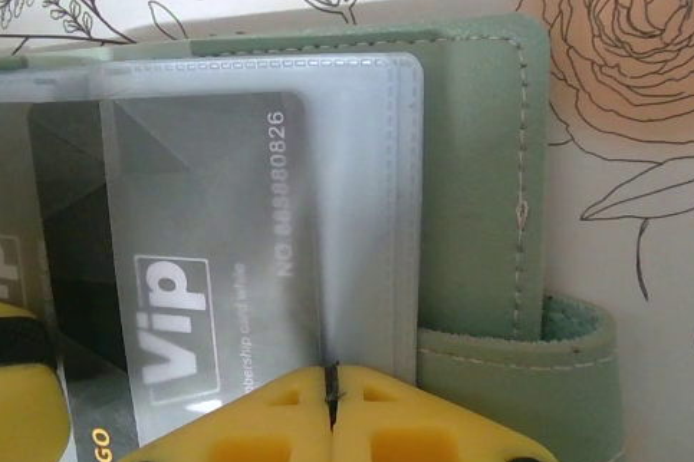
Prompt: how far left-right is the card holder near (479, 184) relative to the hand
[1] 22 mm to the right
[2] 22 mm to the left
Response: [1] 22 mm to the right

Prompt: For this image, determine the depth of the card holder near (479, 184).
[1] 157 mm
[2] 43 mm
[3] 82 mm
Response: [3] 82 mm

